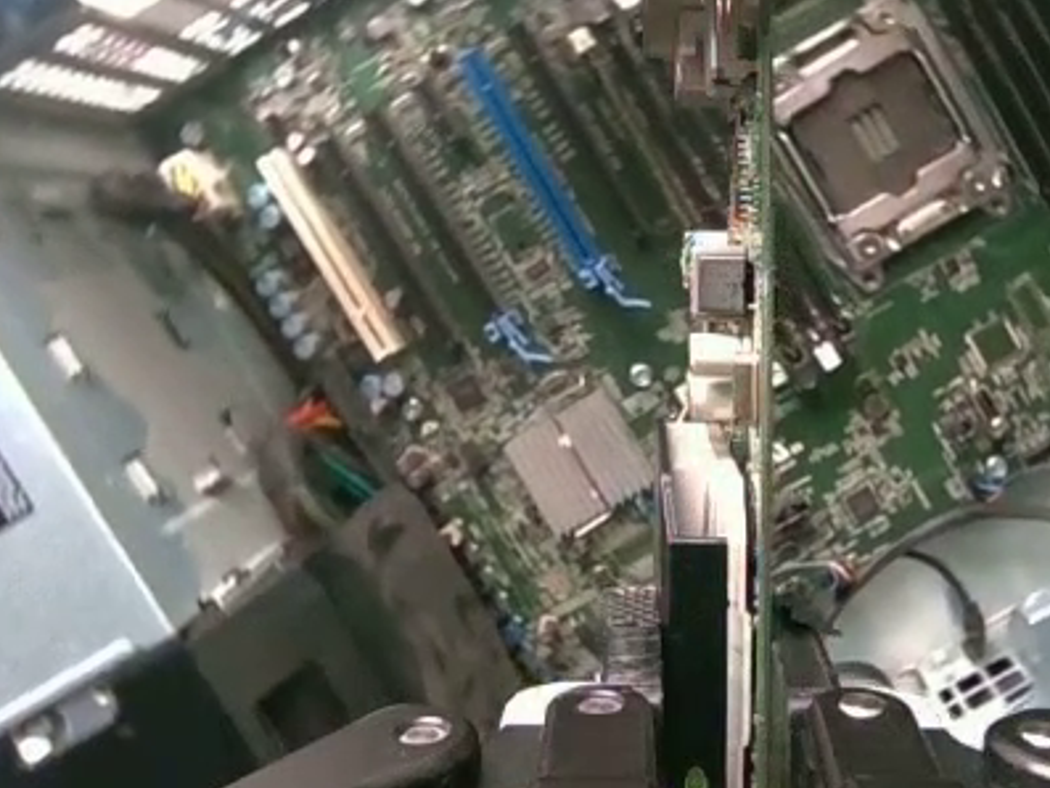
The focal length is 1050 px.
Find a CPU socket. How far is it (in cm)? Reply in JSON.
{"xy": [889, 144], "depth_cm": 38.8}
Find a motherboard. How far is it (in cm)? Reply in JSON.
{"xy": [456, 173], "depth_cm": 39.2}
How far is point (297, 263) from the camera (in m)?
0.394
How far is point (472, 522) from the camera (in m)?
0.403
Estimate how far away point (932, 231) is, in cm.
39.3
